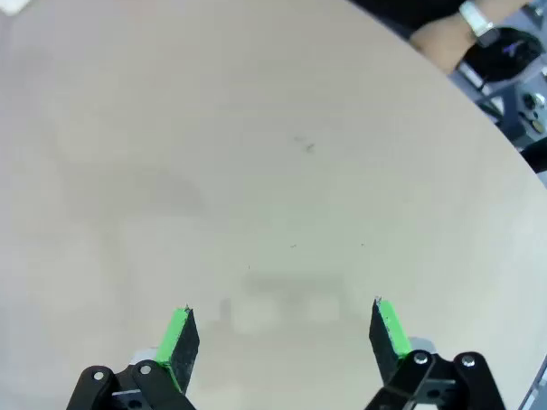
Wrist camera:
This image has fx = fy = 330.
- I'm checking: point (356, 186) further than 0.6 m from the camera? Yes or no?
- no
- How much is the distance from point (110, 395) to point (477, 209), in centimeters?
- That's roughly 35.1 cm.
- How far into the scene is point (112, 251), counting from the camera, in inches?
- Roughly 9.8 in.
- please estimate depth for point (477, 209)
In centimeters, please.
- Maybe 30.4 cm.
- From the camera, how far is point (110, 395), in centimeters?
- The depth is 8.1 cm.
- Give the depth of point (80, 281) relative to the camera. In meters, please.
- About 0.239 m.
